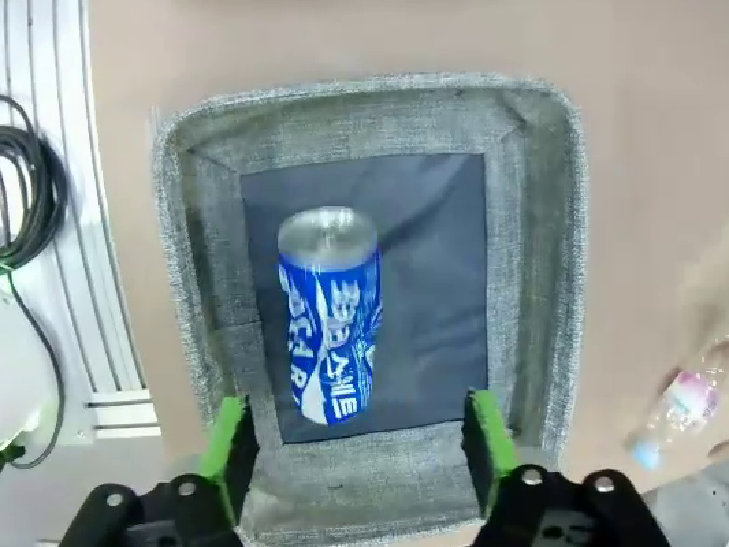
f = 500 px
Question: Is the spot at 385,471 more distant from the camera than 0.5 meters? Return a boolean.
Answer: false

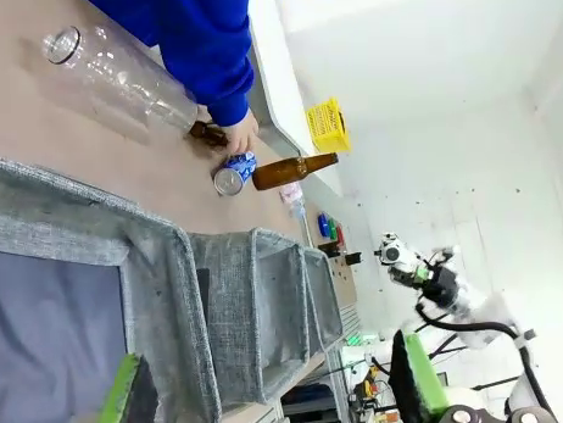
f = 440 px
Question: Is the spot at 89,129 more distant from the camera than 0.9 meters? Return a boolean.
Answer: false

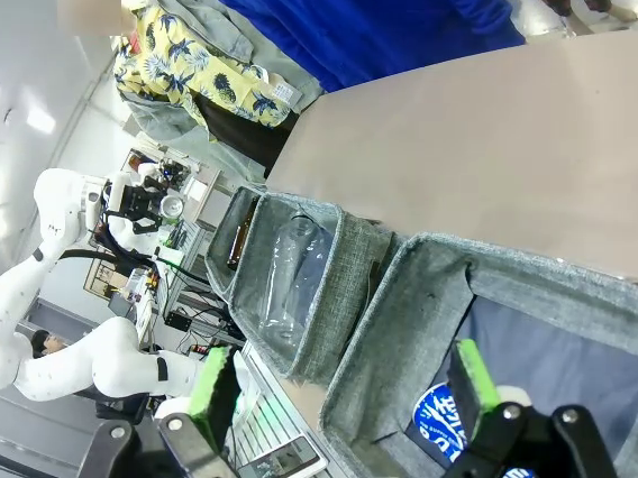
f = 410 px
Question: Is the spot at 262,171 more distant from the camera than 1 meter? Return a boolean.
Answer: true

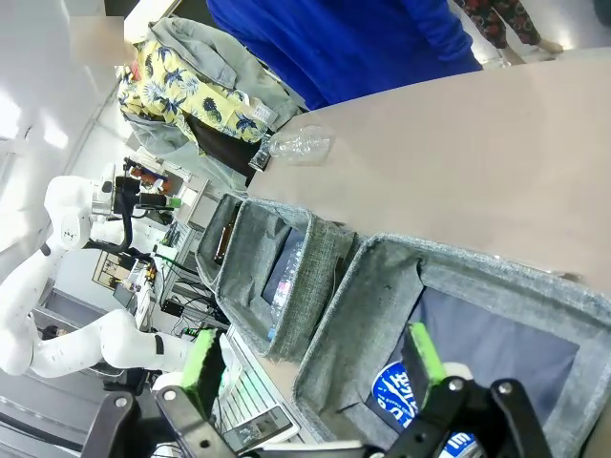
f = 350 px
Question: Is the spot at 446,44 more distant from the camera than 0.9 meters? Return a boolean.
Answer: false

